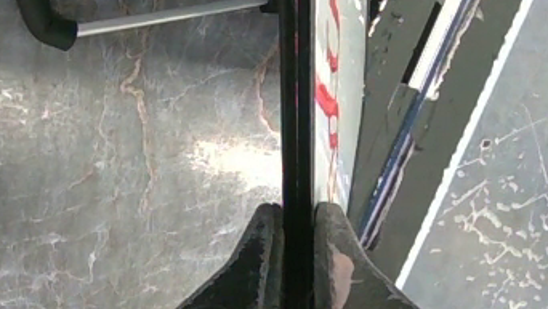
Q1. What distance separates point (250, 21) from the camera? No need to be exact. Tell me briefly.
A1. Estimated at 306mm.

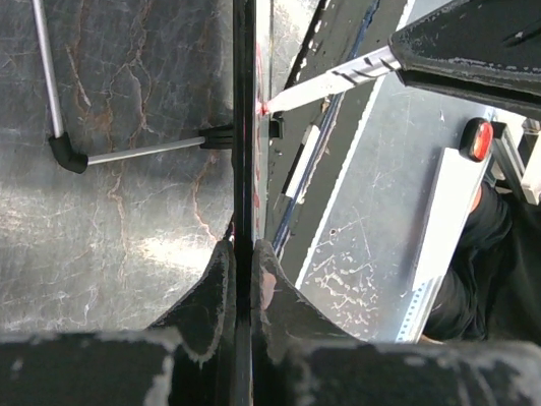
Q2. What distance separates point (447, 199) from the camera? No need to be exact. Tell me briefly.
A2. Estimated at 696mm.

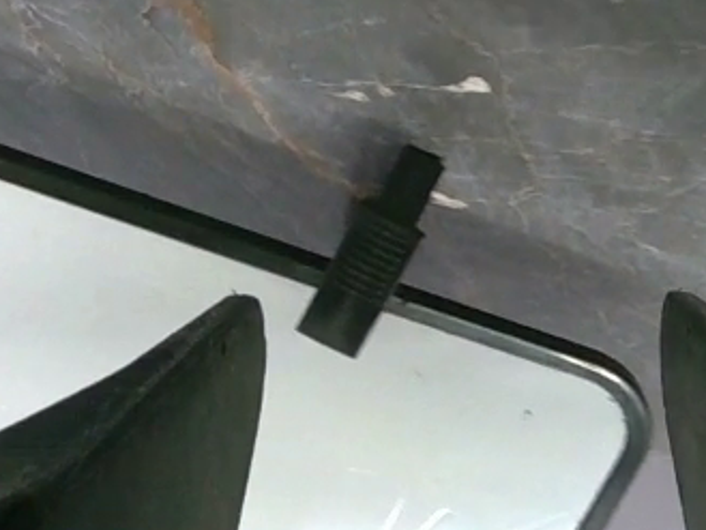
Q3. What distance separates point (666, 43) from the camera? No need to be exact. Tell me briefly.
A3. Estimated at 119mm.

